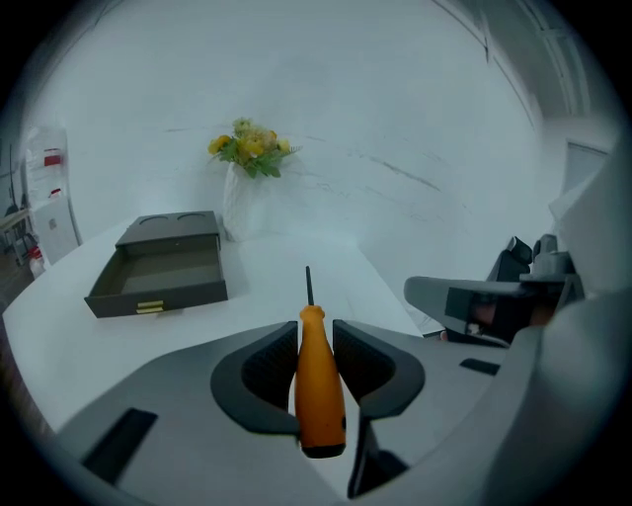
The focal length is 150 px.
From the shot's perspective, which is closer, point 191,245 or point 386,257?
point 191,245

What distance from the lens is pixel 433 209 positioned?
49.9cm

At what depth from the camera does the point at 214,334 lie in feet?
0.51

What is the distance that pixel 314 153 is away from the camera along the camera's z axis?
0.38 metres

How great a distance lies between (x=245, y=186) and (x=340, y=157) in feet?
0.91

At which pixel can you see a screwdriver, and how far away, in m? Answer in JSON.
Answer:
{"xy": [319, 390], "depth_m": 0.065}

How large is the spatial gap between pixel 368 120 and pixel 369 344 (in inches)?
20.89

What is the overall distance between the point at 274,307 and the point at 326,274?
0.491ft

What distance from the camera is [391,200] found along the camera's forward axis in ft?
1.54

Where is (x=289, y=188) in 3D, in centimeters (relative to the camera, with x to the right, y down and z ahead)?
(-8.3, -19.0, 41.7)

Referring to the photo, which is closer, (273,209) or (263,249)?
(263,249)

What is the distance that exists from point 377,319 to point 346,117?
0.51 meters

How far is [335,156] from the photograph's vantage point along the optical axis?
0.39m

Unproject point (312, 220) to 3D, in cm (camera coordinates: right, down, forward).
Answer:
(-1.7, -10.2, 47.5)

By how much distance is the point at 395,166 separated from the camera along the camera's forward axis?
0.41 metres

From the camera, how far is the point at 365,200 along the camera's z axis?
461 mm

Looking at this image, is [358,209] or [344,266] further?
[358,209]

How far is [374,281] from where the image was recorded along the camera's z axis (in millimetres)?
353
